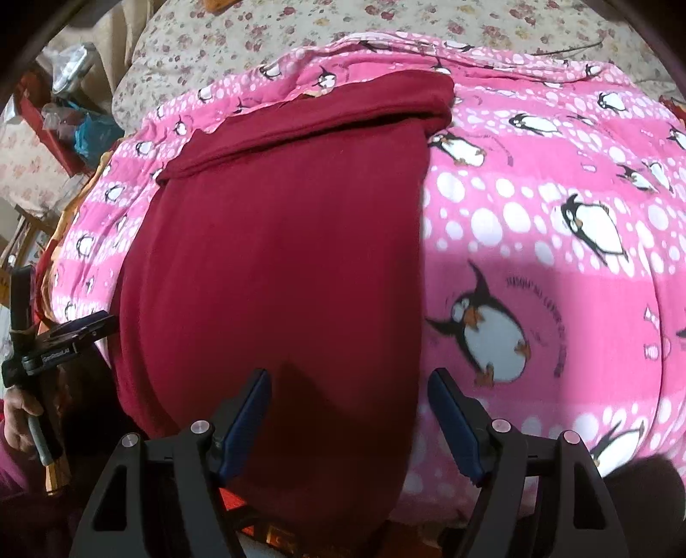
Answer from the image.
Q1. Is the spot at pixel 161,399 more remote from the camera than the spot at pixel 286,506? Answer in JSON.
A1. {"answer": true}

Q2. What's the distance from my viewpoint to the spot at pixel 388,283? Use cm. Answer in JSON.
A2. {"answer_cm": 13.0}

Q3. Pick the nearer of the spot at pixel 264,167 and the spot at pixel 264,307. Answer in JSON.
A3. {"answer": "spot at pixel 264,307"}

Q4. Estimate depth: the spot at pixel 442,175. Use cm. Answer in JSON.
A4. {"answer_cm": 14.9}

